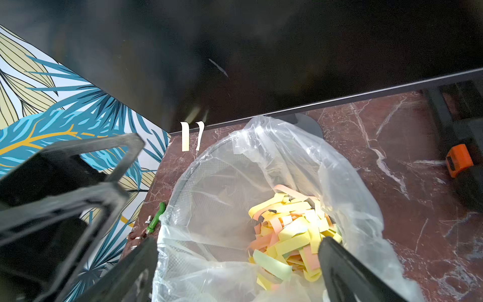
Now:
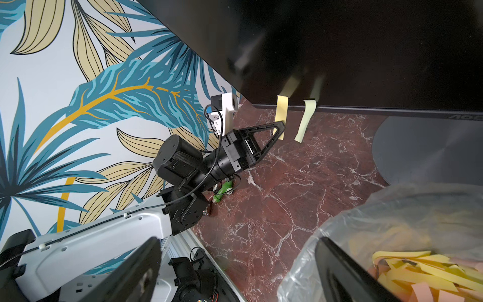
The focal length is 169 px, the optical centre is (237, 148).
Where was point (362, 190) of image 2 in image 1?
hidden
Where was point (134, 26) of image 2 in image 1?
[58, 82]
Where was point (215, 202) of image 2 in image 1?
[149, 233]
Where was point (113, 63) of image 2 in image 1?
[31, 113]
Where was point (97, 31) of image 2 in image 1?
[15, 86]
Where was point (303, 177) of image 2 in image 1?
hidden
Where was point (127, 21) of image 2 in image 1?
[51, 78]
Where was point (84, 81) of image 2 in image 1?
out of view
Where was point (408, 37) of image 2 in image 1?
[212, 82]
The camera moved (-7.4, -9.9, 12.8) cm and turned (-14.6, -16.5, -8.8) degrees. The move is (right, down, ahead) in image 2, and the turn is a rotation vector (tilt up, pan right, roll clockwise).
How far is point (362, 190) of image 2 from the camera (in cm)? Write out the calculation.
In image 1: hidden, so can't triangulate
Depth: about 35.2 cm
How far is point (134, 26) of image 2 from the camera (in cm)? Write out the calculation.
In image 1: (58, 82)
Lens distortion: small, but non-square pixels can throw off triangulation
Depth: about 49.6 cm
